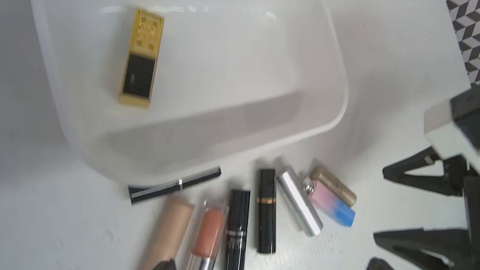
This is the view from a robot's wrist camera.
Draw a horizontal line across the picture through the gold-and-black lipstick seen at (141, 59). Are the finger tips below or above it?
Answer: The finger tips appear below the gold-and-black lipstick seen at (141, 59) in the picture.
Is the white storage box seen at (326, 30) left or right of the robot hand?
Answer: Confirmed: right.
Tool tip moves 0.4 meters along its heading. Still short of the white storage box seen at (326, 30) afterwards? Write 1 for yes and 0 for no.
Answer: 0
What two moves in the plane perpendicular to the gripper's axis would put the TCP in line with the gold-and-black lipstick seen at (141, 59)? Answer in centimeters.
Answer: It's 10.2 centimeters to the left and 3.5 centimeters up in the gripper's frame.
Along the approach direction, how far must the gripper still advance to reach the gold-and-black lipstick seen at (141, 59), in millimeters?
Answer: 157 millimeters in the pointing direction.
